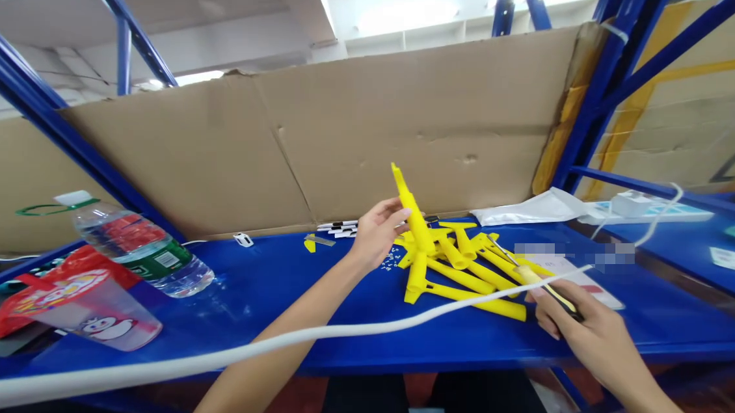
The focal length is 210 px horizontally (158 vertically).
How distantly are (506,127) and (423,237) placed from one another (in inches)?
15.13

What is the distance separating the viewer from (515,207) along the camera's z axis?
58.7 centimetres

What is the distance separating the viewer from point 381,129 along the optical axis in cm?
43.7

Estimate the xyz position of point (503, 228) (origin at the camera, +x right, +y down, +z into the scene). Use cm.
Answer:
(36.7, 7.8, 56.0)

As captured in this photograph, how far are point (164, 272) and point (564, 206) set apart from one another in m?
0.949

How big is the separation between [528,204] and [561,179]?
111 millimetres

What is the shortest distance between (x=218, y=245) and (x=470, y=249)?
30.44 inches

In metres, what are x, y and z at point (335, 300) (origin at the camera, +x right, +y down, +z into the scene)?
(-0.047, 0.181, 0.310)

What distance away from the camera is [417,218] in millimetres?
336

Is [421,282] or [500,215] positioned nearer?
[421,282]

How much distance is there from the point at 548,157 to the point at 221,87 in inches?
30.17

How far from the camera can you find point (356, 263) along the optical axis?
31.0 cm

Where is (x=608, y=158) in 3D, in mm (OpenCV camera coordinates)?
(596, -158, 502)

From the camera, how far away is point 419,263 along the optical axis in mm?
423

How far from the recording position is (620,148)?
0.485 metres

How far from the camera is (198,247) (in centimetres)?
71.5

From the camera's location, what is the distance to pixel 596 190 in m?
0.574

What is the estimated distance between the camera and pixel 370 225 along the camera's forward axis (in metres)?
0.333

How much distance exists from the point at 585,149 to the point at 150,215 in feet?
3.725

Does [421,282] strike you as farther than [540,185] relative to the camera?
No
